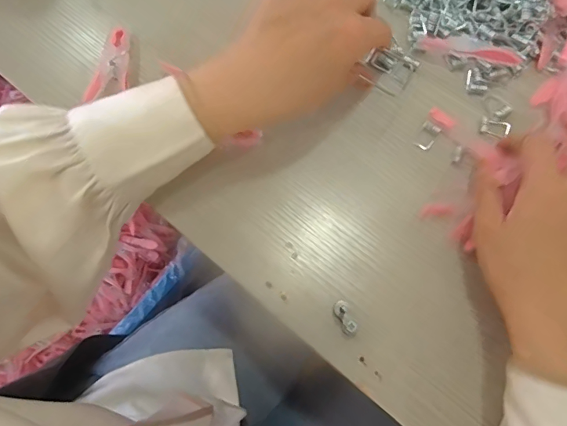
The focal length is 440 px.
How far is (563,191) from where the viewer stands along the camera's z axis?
27.6 cm

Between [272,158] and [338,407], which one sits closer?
[272,158]

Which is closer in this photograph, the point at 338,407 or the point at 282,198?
the point at 282,198

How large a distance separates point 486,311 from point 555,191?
0.311ft

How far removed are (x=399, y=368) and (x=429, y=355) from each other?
24mm

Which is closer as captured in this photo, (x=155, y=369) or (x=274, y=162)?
(x=274, y=162)

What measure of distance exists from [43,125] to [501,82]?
0.348 meters

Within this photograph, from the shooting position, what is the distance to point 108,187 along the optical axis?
0.282 metres

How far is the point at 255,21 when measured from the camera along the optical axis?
29.0cm

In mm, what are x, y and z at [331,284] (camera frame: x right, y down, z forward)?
(35, 52, 320)

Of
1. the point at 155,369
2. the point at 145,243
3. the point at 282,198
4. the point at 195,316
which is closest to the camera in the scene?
the point at 282,198

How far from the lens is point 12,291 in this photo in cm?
28.5

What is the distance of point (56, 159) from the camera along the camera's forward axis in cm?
26.6

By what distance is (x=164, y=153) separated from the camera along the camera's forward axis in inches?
10.82

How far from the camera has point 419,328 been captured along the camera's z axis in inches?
12.36

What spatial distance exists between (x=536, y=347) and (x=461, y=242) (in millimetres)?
90

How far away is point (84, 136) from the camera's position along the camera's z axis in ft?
0.898

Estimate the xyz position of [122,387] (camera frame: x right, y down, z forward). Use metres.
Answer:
(-0.166, 0.180, 0.451)

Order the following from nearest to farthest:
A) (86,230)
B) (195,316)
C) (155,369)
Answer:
(86,230), (155,369), (195,316)

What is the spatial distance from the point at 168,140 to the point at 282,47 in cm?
9.3

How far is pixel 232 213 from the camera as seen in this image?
33.2cm

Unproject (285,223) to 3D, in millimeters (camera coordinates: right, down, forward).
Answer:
(2, 8, 333)

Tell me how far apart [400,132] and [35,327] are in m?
0.321
